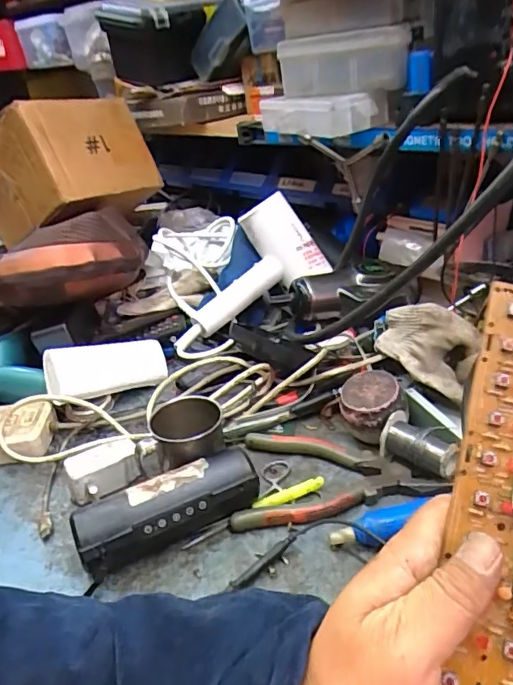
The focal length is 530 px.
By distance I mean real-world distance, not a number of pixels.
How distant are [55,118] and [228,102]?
0.261 meters

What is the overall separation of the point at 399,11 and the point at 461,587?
0.541 m

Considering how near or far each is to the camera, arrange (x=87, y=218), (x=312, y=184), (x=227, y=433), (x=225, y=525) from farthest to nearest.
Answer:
(x=312, y=184) → (x=87, y=218) → (x=227, y=433) → (x=225, y=525)

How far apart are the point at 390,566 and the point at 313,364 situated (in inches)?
12.65

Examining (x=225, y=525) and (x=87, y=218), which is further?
(x=87, y=218)

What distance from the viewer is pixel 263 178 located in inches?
35.96

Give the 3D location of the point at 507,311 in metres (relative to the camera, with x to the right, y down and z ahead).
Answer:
(0.134, -0.016, 0.283)

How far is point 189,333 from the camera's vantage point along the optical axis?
26.21 inches

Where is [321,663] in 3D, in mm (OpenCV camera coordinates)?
(28, 138, 227)

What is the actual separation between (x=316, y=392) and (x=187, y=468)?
0.626 feet

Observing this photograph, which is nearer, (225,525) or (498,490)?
(498,490)

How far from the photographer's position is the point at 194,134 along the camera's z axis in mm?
867

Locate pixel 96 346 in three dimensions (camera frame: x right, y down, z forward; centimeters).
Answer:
(-19.1, 0.5, 63.2)

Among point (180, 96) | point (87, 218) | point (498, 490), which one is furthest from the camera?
point (180, 96)

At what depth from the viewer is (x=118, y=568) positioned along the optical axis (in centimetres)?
42.6

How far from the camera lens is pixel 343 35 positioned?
1.600 feet

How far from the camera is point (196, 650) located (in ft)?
0.818

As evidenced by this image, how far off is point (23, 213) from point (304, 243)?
44.6cm

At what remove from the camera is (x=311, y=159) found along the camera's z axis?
765mm

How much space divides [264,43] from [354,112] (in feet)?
0.467

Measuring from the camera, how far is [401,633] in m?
0.215

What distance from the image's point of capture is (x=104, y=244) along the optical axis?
0.643 m

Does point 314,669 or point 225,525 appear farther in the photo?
point 225,525
